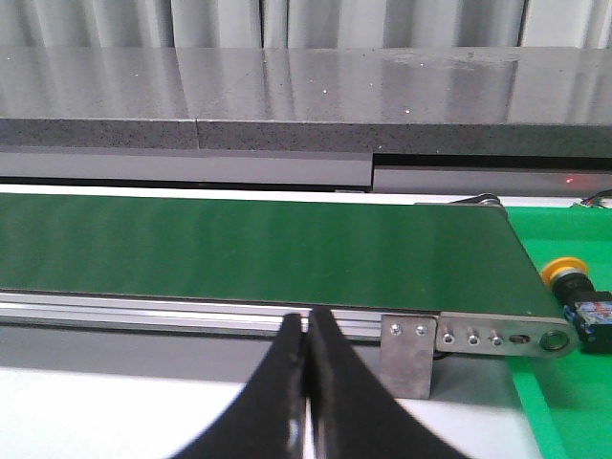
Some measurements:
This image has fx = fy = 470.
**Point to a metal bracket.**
(410, 355)

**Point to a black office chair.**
not in the image

